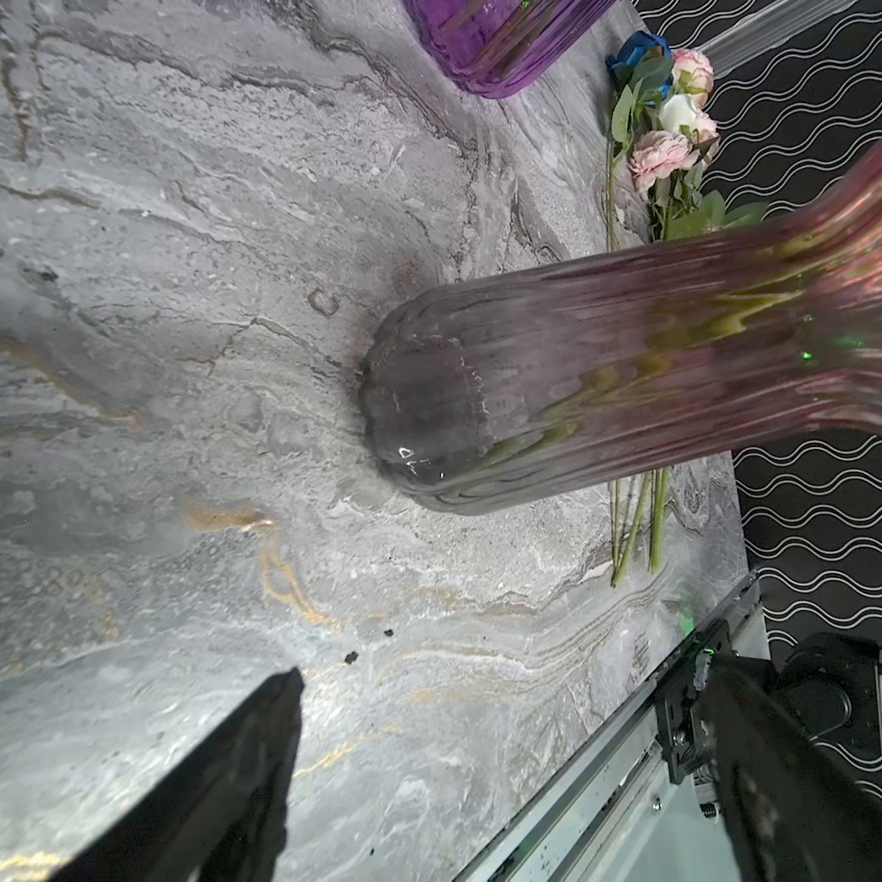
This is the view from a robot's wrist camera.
You're looking through the wrist camera. How would you move to aim straight at the pink vase located at (879, 314)?
=> right by 85 millimetres; up by 57 millimetres
What's the sideways correction so the jaws line up with the purple vase located at (492, 41)?
=> left by 10 millimetres
What's the remaining forward stroke to the pink vase located at (879, 314)?
=> 48 millimetres
In gripper-forward terms, how far away is the purple vase located at (492, 41) from the tips?
=> 286 millimetres
Where does the purple vase located at (492, 41) lie vertically with respect to the gripper's line of approach, according to the wrist camera?
=> up by 142 millimetres
